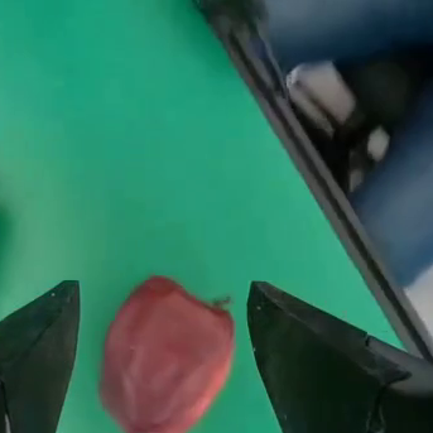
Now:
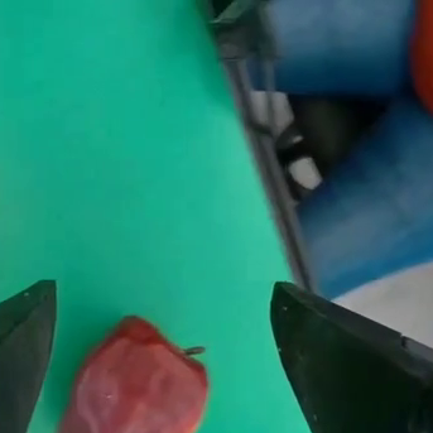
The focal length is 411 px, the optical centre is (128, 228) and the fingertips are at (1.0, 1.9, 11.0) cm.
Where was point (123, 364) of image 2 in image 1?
[146, 318]
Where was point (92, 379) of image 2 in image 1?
[120, 336]
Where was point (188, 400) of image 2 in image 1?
[214, 345]
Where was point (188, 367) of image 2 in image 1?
[211, 315]
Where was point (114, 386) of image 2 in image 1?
[139, 339]
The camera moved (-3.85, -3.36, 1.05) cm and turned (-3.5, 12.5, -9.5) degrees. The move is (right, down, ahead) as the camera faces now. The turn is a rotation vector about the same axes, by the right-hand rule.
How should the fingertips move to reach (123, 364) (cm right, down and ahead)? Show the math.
In image 1: (146, 318)
Lens distortion: small
Without the rotation = (146, 318) rotated by (3.5, -12.5, 9.5) degrees = (43, 288)
Disparity in x = 43 - 123 = -80 px
Pixels from centre = 43 - 128 = -85 px
Depth = (focal length * move right - pixels from centre * move ahead) / disparity = (411 * (-3.85) - (-85) * 1.05) / (-80) = (-1582.35 - (-89.25)) / (-80) = -1493.1 / (-80) = 18.7 cm
Right of the camera = (x - centre x) * depth / focal length = (123 - 128) * 18.7 / 411 = -0.2 cm
Down from the camera = (y - centre y) * depth / focal length = (364 - 228) * 18.7 / 411 = 6.2 cm
From the fingertips = (right, down, depth) - fingertips = (-0.2, 6.2, 18.7) - (1.0, 1.9, 11.0) = (-1.2, 4.3, 7.7) cm
If I closed now, would that point be between the fingertips? no
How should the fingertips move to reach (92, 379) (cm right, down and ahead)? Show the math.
In image 1: (120, 336)
Lens distortion: small
Without the rotation = (120, 336) rotated by (3.5, -12.5, 9.5) degrees = (13, 302)
Disparity in x = 13 - 92 = -79 px
Pixels from centre = 13 - 128 = -115 px
Depth = (focal length * move right - pixels from centre * move ahead) / disparity = (411 * (-3.85) - (-115) * 1.05) / (-79) = (-1582.35 - (-120.75)) / (-79) = -1461.6 / (-79) = 18.5 cm
Right of the camera = (x - centre x) * depth / focal length = (92 - 128) * 18.5 / 411 = -1.6 cm
Down from the camera = (y - centre y) * depth / focal length = (379 - 228) * 18.5 / 411 = 6.8 cm
From the fingertips = (right, down, depth) - fingertips = (-1.6, 6.8, 18.5) - (1.0, 1.9, 11.0) = (-2.6, 4.9, 7.5) cm
If I closed now, would that point be between the fingertips? no
